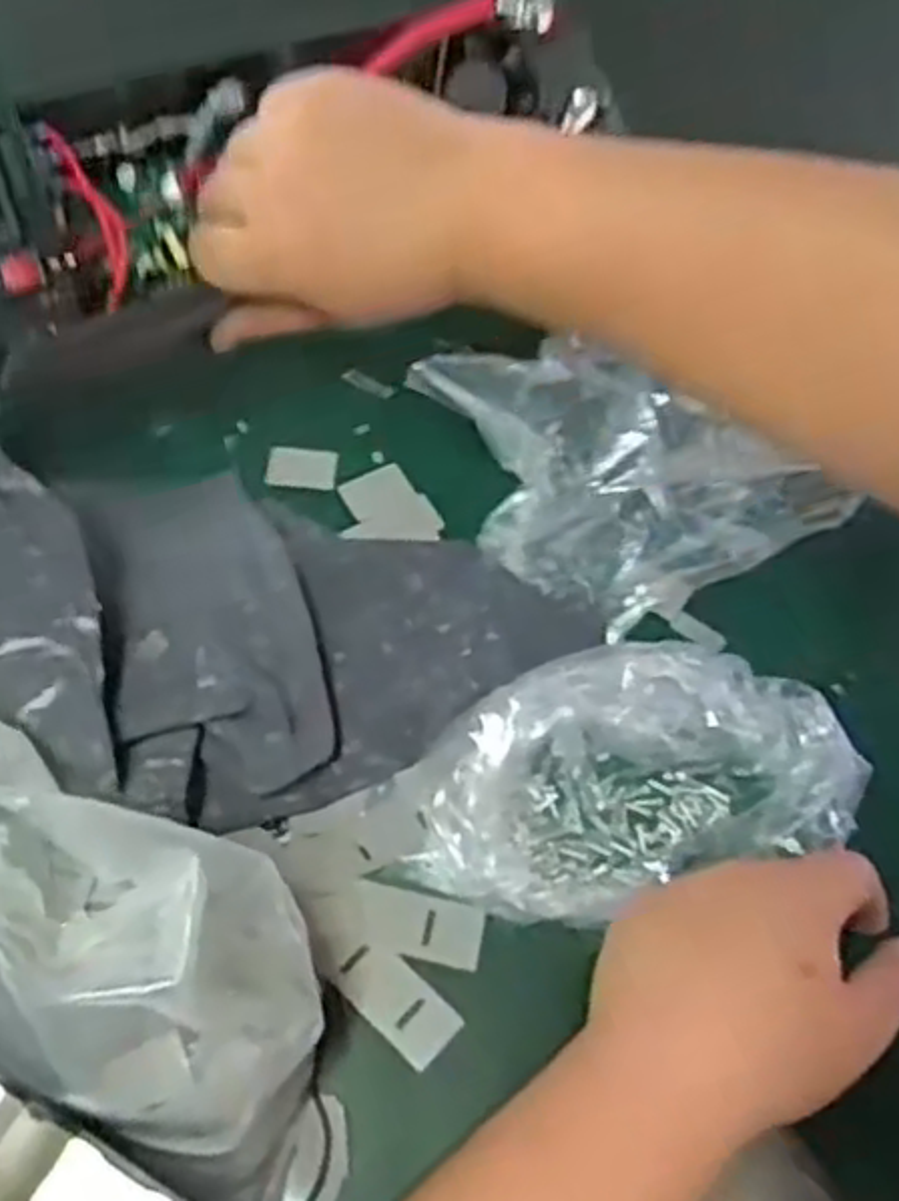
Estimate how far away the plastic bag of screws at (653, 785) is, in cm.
49.6
